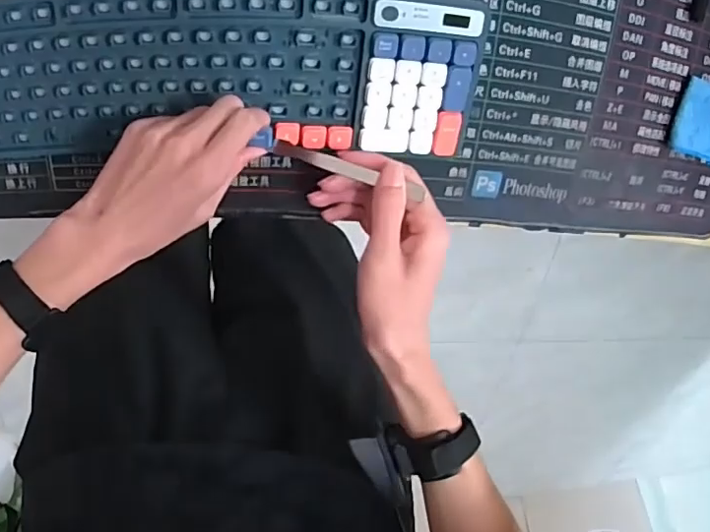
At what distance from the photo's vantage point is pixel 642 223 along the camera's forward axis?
0.55 meters

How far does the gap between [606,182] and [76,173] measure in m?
0.46

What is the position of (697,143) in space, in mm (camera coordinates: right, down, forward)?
(329, -115, 493)

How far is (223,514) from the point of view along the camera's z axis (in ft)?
1.29

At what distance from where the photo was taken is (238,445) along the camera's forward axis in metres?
0.46

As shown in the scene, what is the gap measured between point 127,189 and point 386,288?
0.18 metres

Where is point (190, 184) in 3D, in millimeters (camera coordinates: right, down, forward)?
(-100, -51, 360)

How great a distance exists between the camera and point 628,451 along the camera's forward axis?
2129 millimetres

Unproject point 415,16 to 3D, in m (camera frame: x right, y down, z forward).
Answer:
(0.047, -0.164, 0.376)

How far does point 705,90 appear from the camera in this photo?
464mm

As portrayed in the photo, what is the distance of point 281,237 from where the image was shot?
2.308ft

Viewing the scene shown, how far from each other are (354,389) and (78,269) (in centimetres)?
28.5

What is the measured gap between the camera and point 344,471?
0.49 m

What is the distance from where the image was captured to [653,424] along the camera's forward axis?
2.02m

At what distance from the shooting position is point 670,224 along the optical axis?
1.824ft
